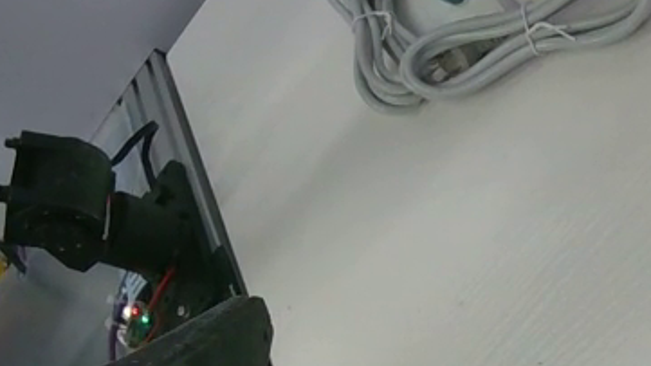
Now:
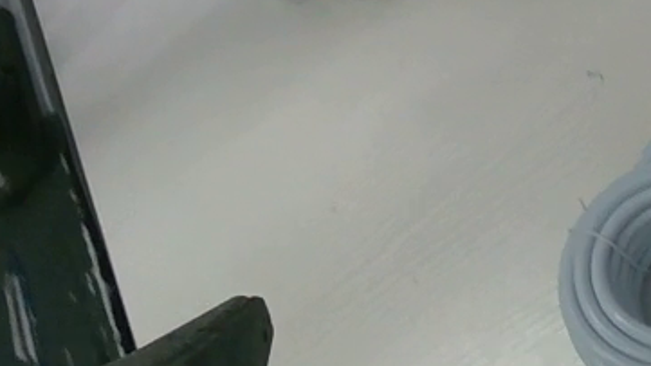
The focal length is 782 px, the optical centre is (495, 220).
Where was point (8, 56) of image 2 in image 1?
[182, 203]
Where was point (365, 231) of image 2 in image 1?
[490, 321]
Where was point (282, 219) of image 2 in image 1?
[416, 318]
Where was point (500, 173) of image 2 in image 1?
[608, 250]
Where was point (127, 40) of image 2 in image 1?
[274, 174]
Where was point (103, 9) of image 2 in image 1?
[254, 150]
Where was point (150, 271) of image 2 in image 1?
out of view
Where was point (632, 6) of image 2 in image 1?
out of view
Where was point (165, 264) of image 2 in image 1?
out of view
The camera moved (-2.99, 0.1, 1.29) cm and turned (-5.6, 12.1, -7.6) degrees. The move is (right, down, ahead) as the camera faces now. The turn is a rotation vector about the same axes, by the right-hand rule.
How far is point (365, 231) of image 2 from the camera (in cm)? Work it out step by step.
Match in image 1: (490, 321)
Lens distortion: small
Without the rotation = (490, 321) rotated by (5.6, -12.1, 7.6) degrees = (315, 233)
Shift in x = 315 - 365 = -50 px
Pixels from centre = 315 - 495 = -180 px
Depth = (focal length * move right - pixels from centre * move ahead) / shift = (782 * (-2.99) - (-180) * 1.29) / (-50) = (-2338.18 - (-232.2)) / (-50) = -2105.98 / (-50) = 42.1 cm
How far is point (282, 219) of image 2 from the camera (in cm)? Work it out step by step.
Match in image 1: (416, 318)
Lens distortion: small
Without the rotation = (416, 318) rotated by (5.6, -12.1, 7.6) degrees = (237, 221)
Shift in x = 237 - 282 = -45 px
Pixels from centre = 237 - 495 = -258 px
Depth = (focal length * move right - pixels from centre * move ahead) / shift = (782 * (-2.99) - (-258) * 1.29) / (-45) = (-2338.18 - (-332.82)) / (-45) = -2005.36 / (-45) = 44.6 cm
